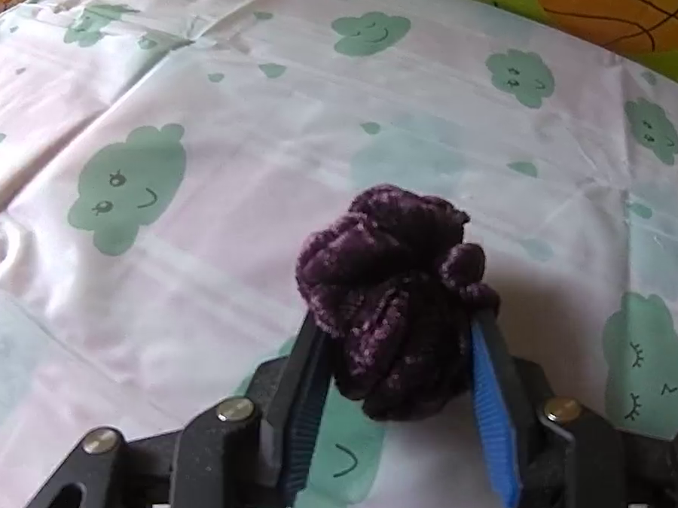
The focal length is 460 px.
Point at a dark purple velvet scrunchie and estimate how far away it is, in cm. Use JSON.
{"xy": [393, 288], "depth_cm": 10.8}
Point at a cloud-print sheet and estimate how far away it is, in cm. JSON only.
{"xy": [126, 115], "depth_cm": 18.6}
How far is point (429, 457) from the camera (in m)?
0.117
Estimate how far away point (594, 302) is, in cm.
16.1
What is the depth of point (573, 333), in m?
0.151
